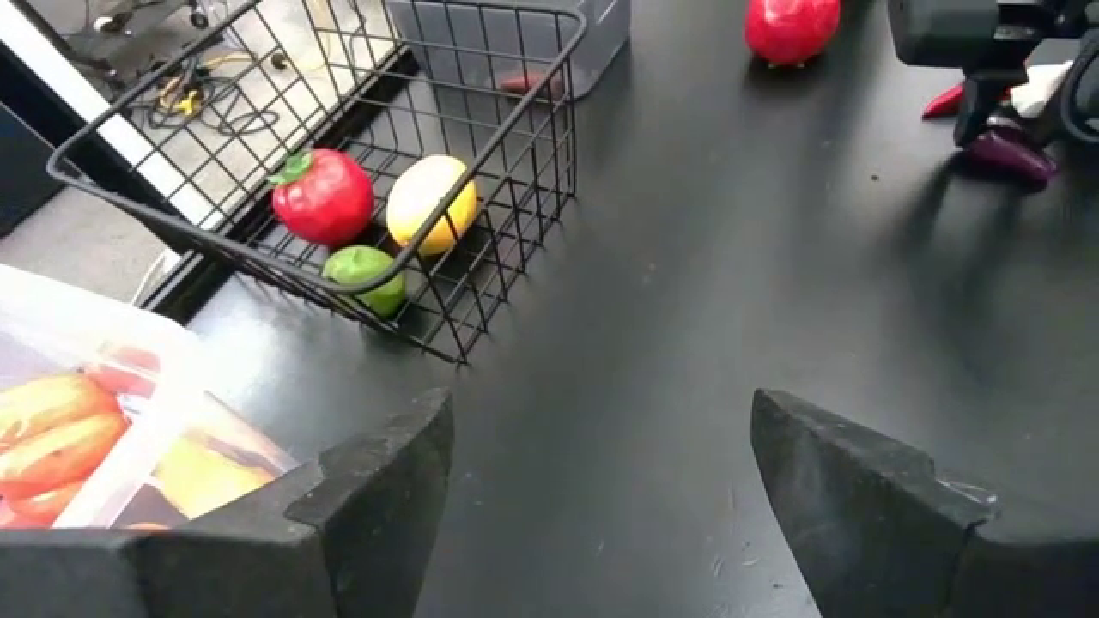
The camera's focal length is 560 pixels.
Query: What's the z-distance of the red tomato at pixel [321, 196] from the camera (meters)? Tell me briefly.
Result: About 0.386 m from the camera.
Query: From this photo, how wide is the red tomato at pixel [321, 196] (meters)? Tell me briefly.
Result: The red tomato at pixel [321, 196]: about 0.070 m.
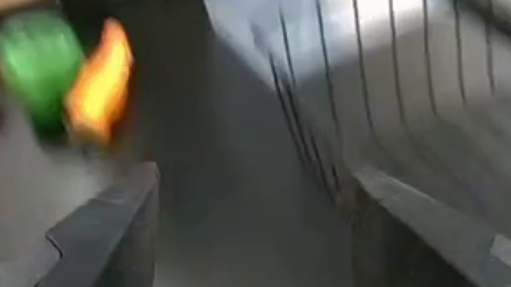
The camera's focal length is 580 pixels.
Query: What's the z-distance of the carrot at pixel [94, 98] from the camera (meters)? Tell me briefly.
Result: About 0.505 m from the camera.
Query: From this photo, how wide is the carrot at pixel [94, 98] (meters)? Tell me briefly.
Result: The carrot at pixel [94, 98]: about 0.044 m.
